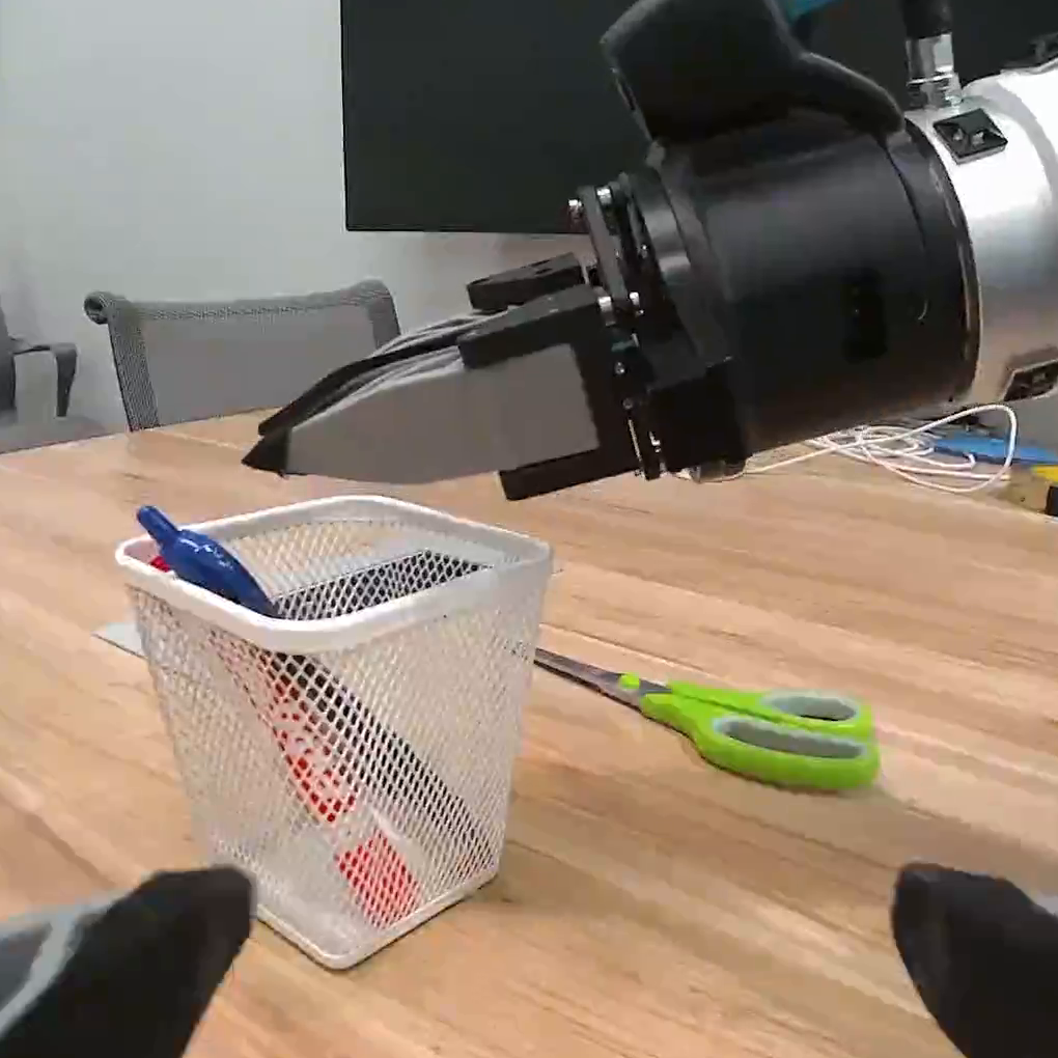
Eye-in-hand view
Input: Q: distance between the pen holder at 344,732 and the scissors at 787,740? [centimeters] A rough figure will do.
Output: approximately 21 cm
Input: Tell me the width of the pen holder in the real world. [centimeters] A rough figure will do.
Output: approximately 11 cm
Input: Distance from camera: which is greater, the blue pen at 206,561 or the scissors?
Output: the scissors
